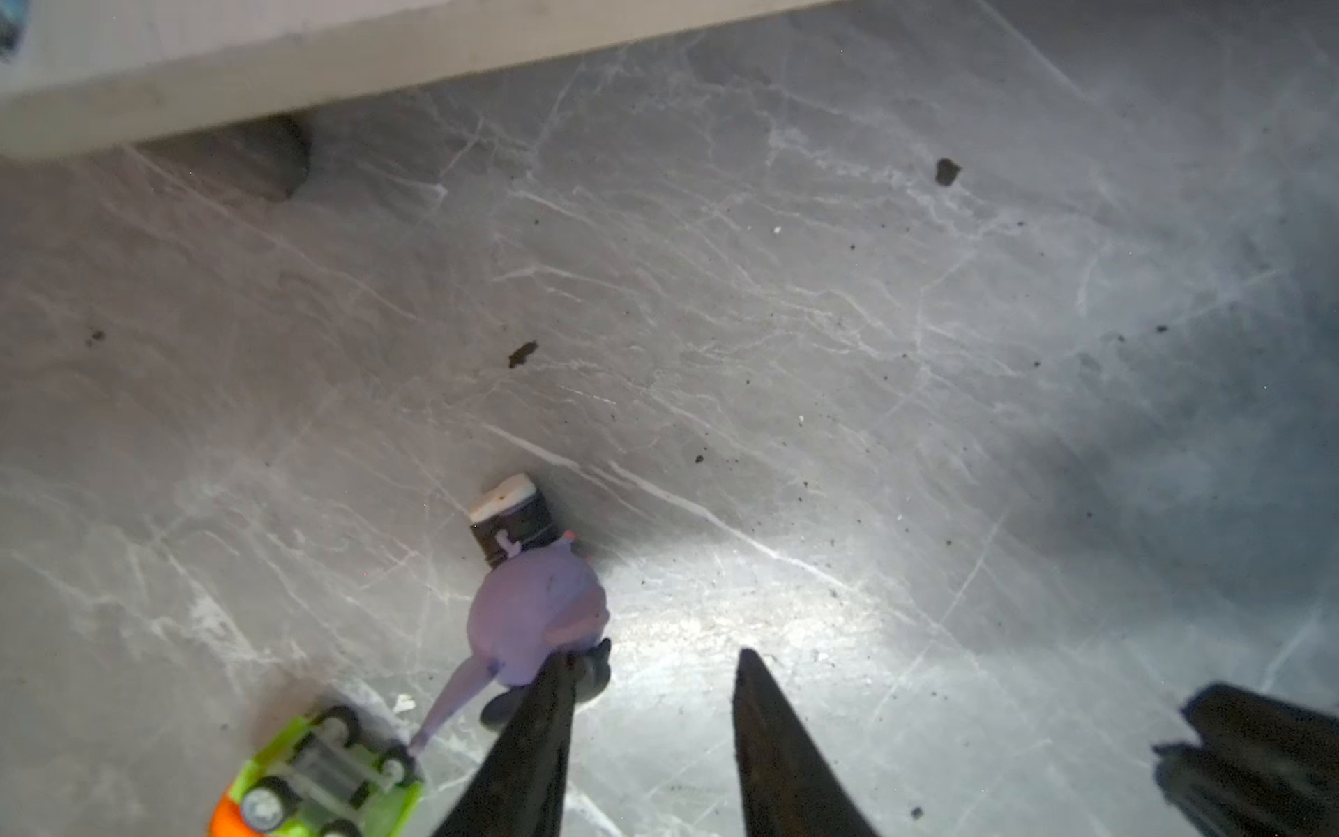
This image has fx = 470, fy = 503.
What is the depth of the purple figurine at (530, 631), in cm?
11.9
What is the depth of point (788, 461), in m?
0.14
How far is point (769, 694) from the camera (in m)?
0.08
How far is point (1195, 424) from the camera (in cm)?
13.6
